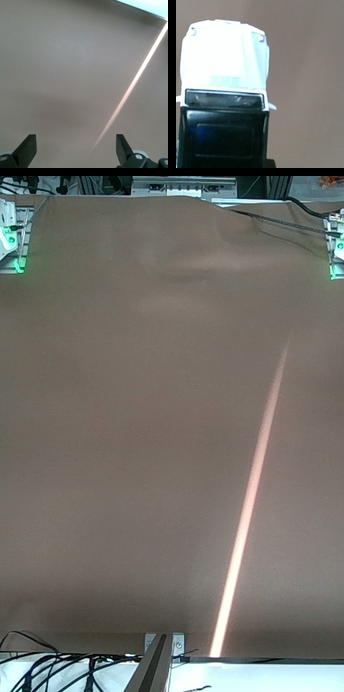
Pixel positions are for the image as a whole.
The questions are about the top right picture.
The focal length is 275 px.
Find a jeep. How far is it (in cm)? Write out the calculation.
Pixel: (225, 64)
Opposite edges: (180, 131), (267, 131)
Apparent size = 267 - 180 = 87 px
Actual size: about 4.1 cm
Depth = focal length * actual size / apparent size = 275 * 4.1 / 87 = 13.0 cm
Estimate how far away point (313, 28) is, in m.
0.35
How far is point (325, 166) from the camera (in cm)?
36.1
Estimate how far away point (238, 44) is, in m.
0.14
